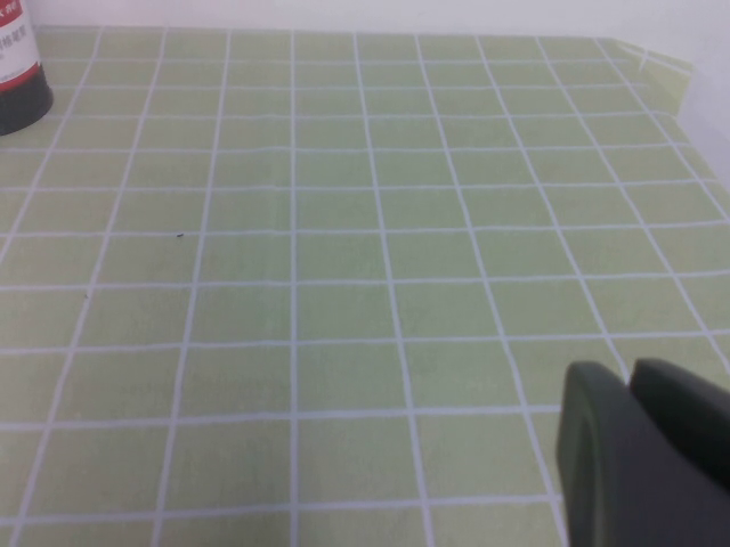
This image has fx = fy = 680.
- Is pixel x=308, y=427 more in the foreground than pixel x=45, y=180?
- Yes.
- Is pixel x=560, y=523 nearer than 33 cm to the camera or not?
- Yes.
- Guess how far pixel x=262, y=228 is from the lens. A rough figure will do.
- Approximately 37 cm.
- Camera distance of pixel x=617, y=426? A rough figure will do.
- Its depth is about 9 cm.
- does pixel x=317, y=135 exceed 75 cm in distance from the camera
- No.
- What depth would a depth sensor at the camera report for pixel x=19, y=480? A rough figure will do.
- Approximately 25 cm.
